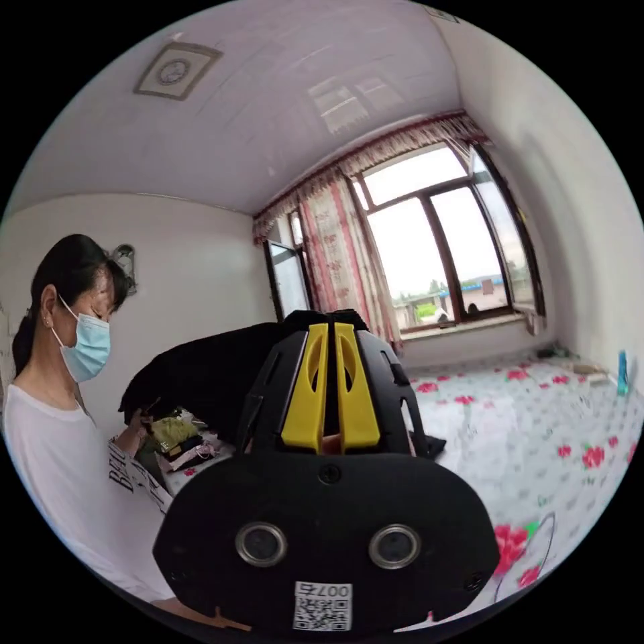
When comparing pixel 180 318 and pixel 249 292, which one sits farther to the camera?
pixel 249 292

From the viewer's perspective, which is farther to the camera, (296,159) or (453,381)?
(296,159)

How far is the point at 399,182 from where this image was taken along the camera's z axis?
162.4cm

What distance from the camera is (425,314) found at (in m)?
1.779

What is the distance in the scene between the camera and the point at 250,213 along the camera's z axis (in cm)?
242.8

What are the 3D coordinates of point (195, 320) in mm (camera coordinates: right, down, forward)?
(-1351, -83, 1723)

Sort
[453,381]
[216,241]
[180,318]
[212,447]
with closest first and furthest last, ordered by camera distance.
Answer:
1. [212,447]
2. [453,381]
3. [180,318]
4. [216,241]

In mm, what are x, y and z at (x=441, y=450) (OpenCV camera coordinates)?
(504, 520, 612)

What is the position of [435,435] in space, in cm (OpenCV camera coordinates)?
(55.5, 52.7, 75.2)

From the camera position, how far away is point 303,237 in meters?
2.106

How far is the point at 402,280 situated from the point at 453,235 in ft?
2.391

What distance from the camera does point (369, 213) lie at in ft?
6.128

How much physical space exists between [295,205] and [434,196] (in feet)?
5.377

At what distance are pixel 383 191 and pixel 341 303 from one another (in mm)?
1400

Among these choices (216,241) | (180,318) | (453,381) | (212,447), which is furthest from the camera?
(216,241)

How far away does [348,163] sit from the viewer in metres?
1.601

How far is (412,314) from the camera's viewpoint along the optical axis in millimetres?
1845

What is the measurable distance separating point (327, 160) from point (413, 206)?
45.47 inches

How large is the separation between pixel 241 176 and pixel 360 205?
1459 mm

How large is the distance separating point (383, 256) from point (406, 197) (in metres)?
0.727

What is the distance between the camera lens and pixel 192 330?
1.686 meters

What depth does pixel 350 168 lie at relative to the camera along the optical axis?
1608 millimetres

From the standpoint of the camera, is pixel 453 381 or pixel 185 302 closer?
pixel 453 381
